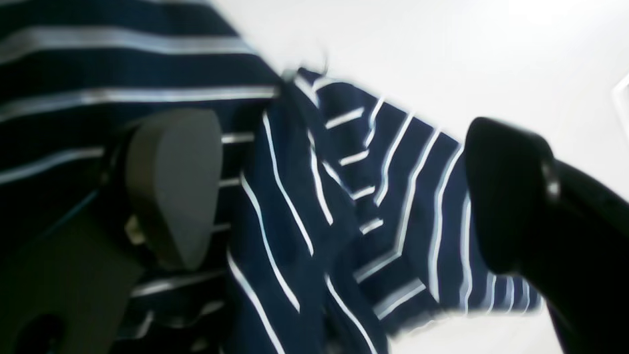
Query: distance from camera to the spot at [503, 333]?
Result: 0.333 m
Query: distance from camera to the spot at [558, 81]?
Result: 0.310 m
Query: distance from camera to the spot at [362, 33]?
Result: 0.241 m
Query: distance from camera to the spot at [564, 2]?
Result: 0.312 m
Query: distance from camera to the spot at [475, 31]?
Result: 0.272 m
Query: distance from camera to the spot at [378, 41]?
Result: 0.245 m
